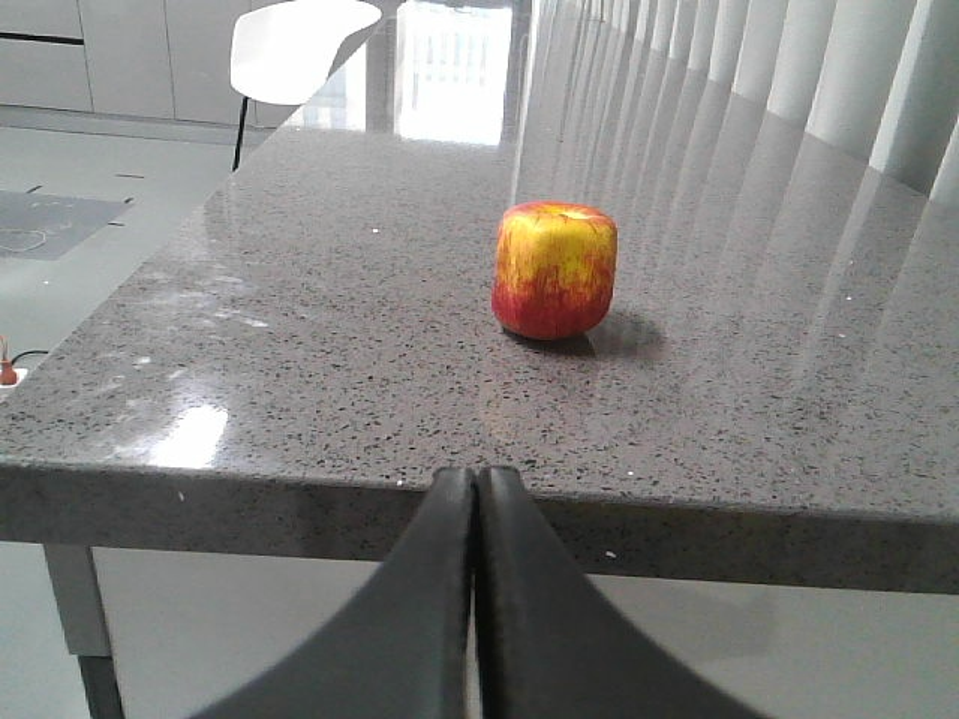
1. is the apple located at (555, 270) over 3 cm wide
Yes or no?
yes
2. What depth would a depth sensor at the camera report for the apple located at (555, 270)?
36.2 cm
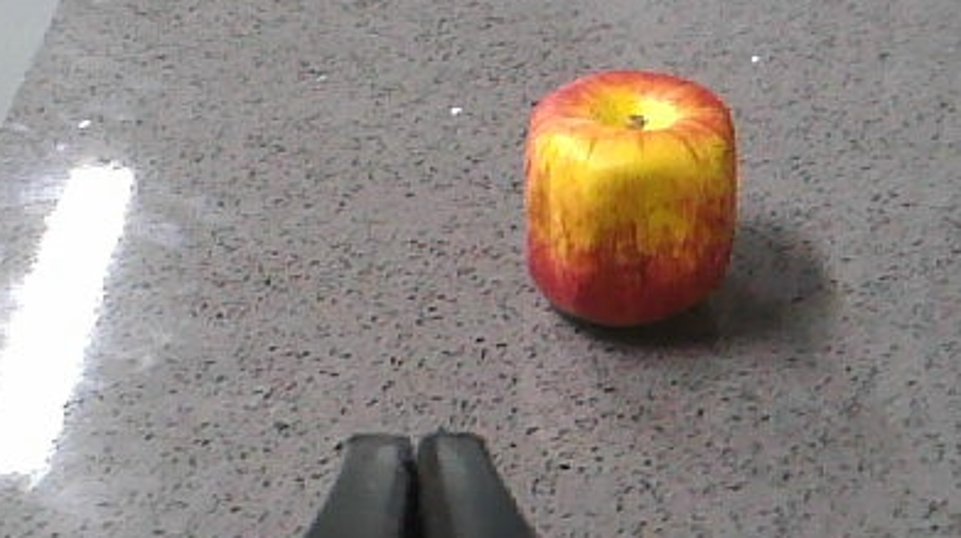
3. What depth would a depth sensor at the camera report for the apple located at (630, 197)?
34.0 cm
